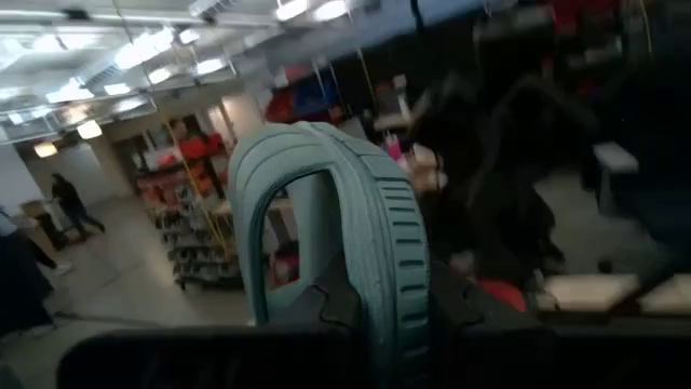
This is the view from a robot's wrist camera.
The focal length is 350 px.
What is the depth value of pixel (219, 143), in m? 3.108 metres.
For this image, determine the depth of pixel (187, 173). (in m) 2.849 metres.
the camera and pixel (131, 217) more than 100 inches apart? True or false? True.
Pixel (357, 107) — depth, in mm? 5105 millimetres.
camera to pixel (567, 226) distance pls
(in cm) 244.1 centimetres.
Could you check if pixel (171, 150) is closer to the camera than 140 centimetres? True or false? False.
